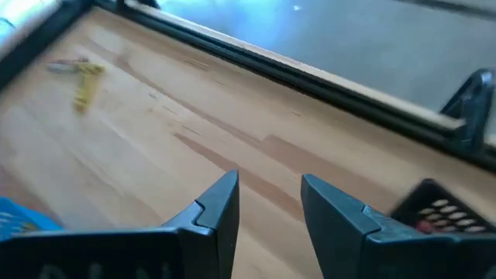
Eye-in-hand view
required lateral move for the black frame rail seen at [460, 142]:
right
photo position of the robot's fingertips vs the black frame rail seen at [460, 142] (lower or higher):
lower
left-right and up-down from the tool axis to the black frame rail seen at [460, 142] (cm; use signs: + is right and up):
19.2, -3.2
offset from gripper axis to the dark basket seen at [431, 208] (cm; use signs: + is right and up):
14.5, -7.6
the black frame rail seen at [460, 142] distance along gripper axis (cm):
13.1
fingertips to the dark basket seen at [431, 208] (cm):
18.5
